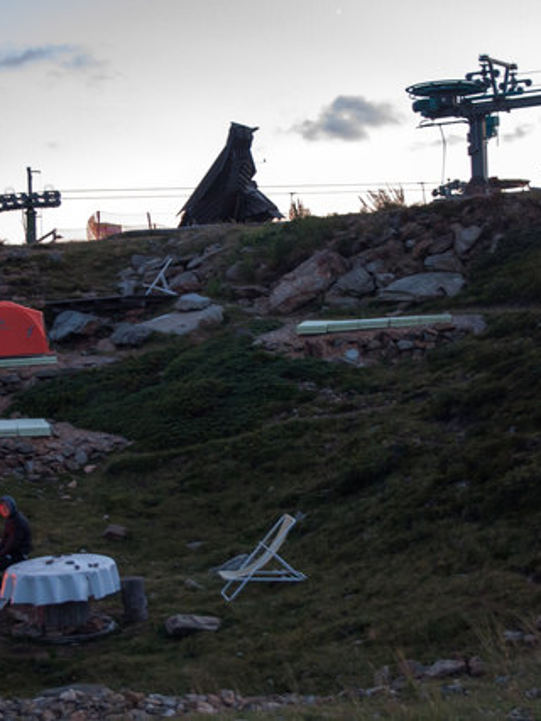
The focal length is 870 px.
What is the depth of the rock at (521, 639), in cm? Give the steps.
Endpoints: (502, 637), (537, 639)
Real span ≈ 26.6 cm
Apparent span = √((537 - 502)² + (639 - 637)²) = 35 px
Depth = focal length · real span / apparent span = 870 · 26.6 / 35 = 661.2 cm
